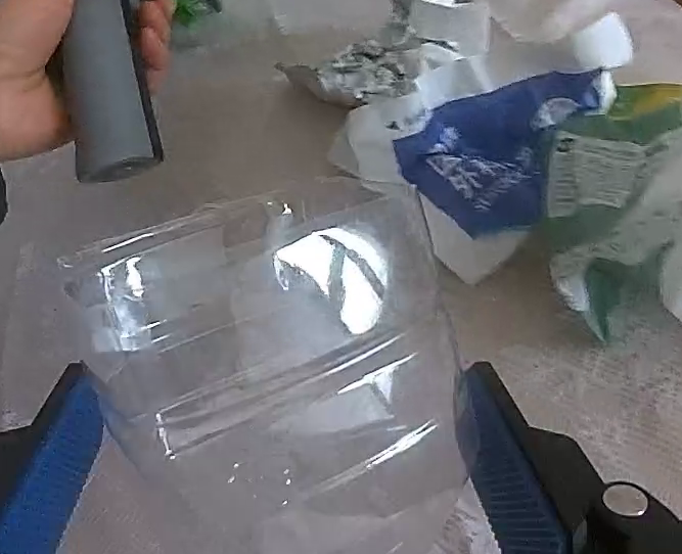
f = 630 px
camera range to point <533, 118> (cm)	21
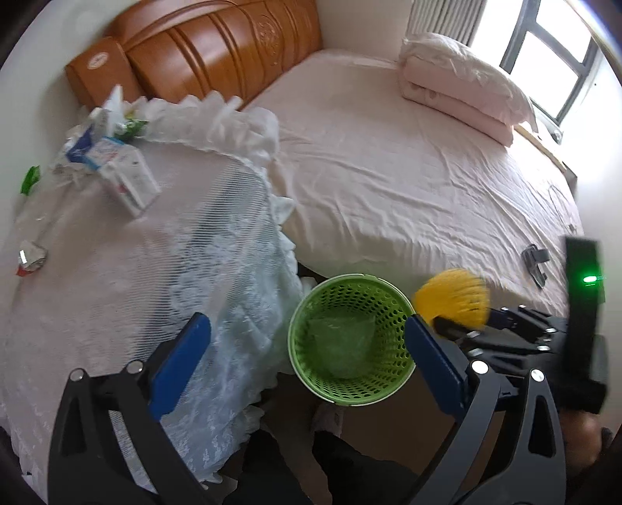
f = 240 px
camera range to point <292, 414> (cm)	79
